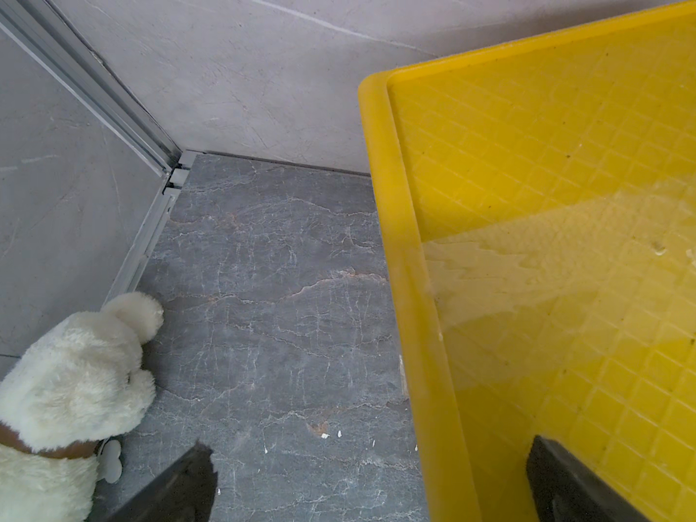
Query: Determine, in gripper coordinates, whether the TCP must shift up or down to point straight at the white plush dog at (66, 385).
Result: down
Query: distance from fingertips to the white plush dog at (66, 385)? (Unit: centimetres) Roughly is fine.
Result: 28 centimeters
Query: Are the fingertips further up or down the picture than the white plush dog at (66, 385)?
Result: down
